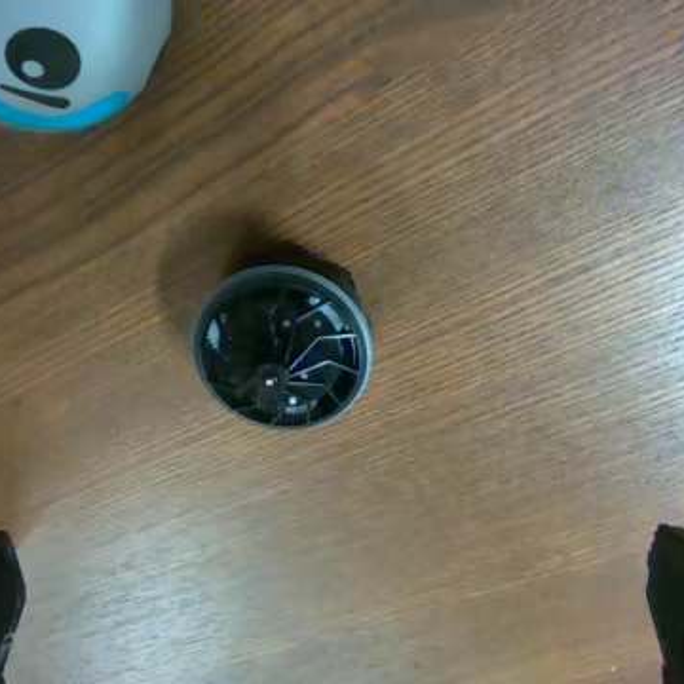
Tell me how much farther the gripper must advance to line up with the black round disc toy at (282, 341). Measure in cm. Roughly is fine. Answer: 9 centimeters
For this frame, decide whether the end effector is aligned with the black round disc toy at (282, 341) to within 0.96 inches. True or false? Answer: true
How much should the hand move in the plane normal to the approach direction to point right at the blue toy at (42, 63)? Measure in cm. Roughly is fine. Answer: left: 5 centimeters, then up: 7 centimeters
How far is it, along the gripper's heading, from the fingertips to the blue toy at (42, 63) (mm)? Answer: 61 millimeters
